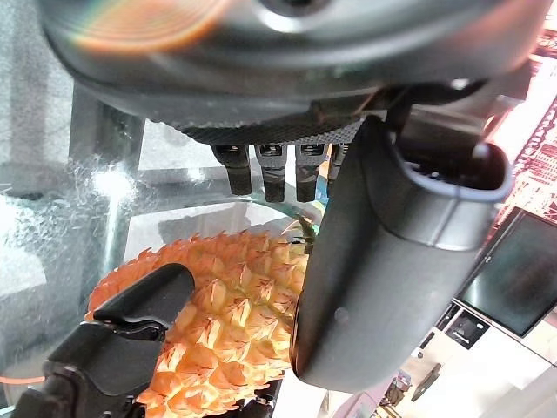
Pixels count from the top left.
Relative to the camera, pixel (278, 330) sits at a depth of 11.9 cm.
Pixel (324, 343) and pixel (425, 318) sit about 3.0 cm from each other.
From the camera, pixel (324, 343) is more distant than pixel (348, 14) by 3.9 cm.
